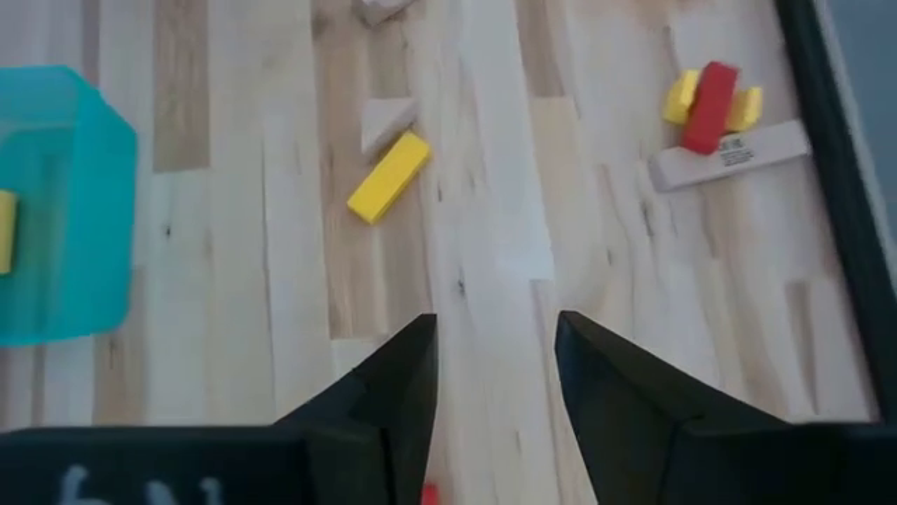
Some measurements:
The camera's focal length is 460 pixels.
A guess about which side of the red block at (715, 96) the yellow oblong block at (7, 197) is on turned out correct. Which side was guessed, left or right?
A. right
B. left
B. left
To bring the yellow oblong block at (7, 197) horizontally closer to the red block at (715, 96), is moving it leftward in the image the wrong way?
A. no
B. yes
B. yes
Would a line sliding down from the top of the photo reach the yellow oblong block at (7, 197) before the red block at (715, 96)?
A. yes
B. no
B. no
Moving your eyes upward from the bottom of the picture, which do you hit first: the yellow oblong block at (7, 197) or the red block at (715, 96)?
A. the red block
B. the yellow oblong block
B. the yellow oblong block
